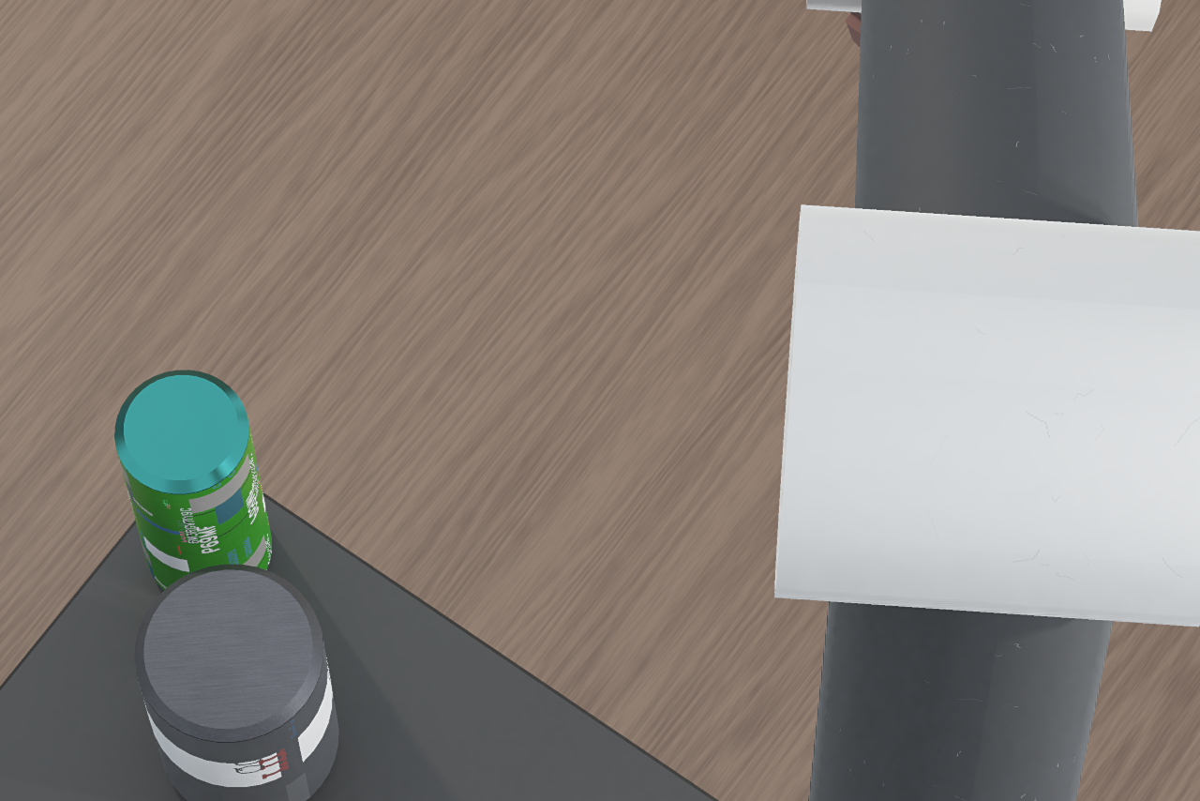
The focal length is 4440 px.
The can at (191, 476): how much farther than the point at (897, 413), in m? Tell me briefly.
0.5 meters behind.

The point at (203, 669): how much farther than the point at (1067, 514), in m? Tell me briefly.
0.5 meters behind.

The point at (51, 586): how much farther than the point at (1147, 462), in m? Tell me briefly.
1.4 meters behind.

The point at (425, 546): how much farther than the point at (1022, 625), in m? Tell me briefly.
1.3 meters behind.

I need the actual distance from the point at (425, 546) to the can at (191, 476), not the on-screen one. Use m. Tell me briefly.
0.9 meters

